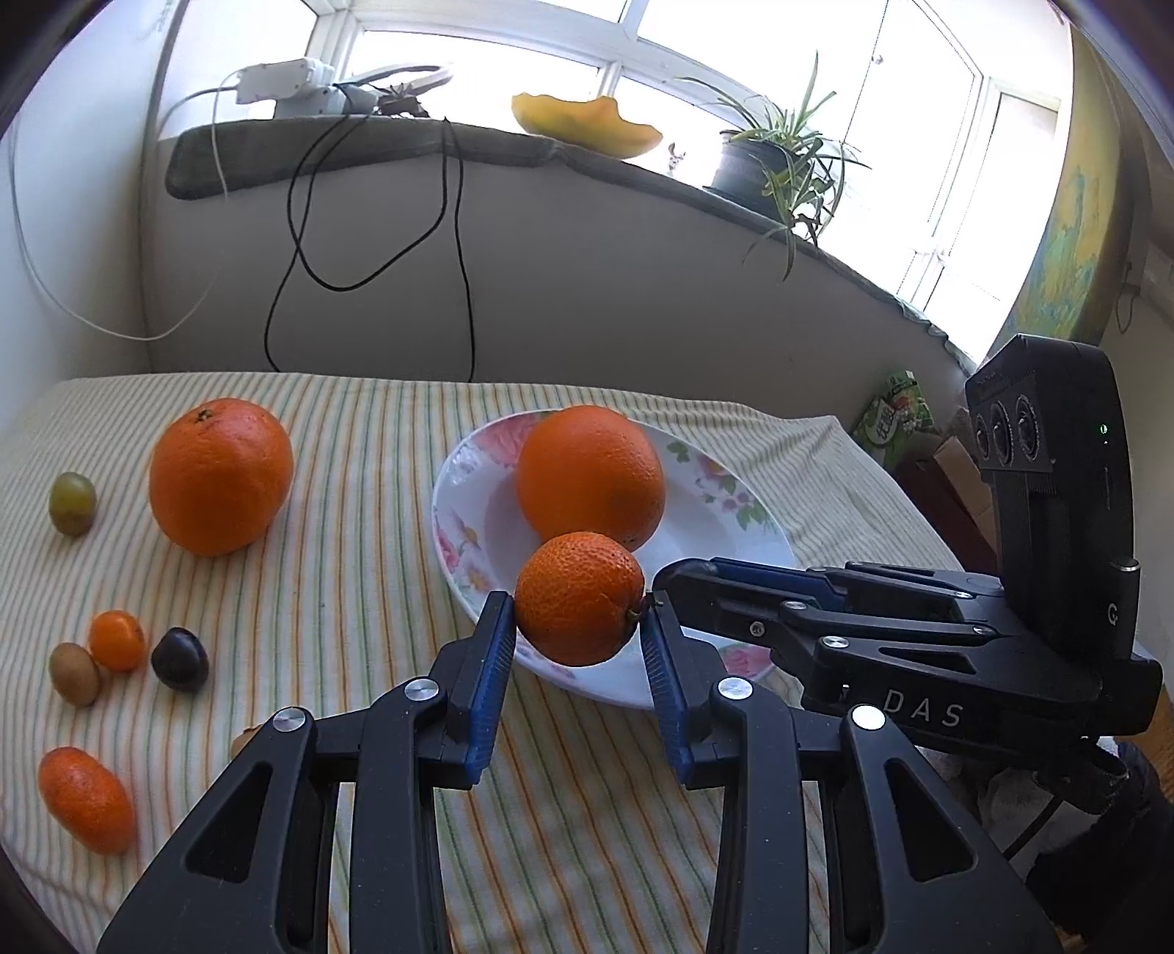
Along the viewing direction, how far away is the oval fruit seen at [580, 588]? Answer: ~106 millimeters.
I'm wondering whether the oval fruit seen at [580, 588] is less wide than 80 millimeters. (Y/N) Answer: Y.
